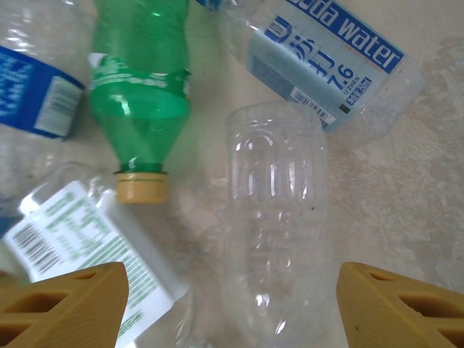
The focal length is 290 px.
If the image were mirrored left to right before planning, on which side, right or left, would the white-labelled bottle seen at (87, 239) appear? Right.
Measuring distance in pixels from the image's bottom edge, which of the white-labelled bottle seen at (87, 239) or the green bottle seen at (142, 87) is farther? The green bottle.
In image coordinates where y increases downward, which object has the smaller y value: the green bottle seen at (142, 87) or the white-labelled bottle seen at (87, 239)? The green bottle.
